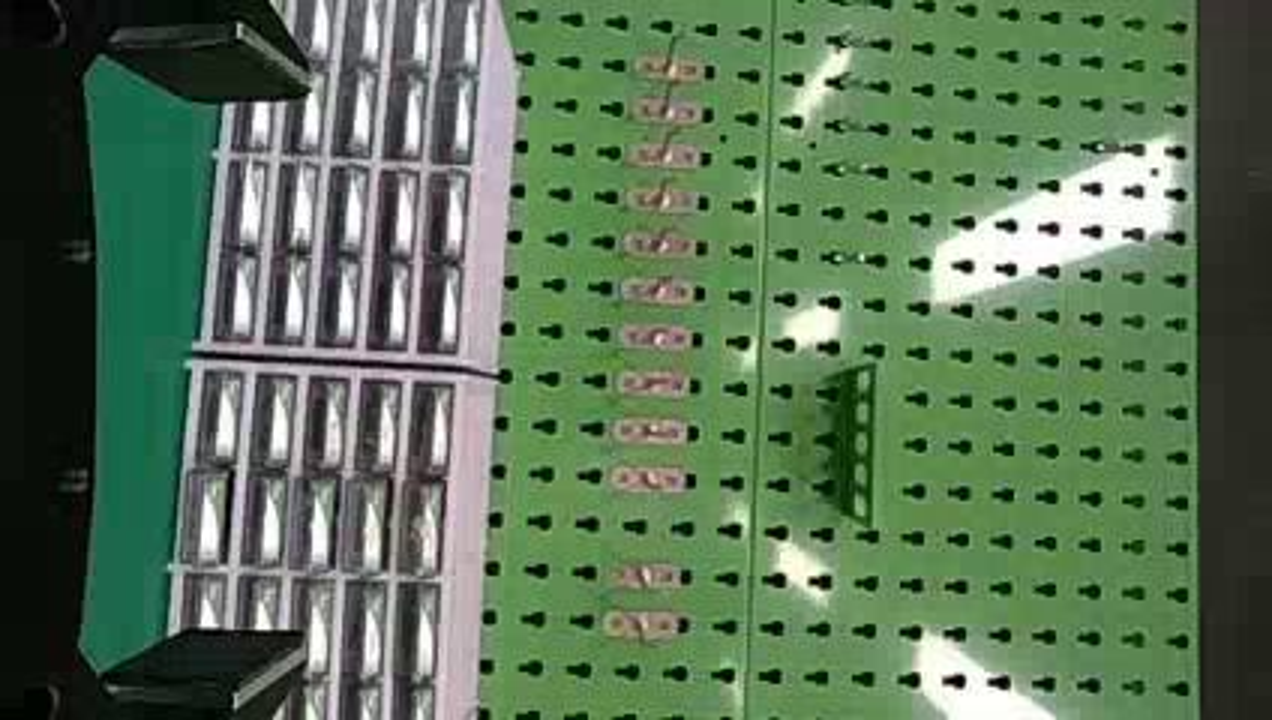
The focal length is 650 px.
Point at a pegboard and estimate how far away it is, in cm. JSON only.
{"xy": [937, 217], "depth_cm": 71.6}
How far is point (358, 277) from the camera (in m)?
0.530
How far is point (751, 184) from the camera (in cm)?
70.9
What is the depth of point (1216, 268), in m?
0.796
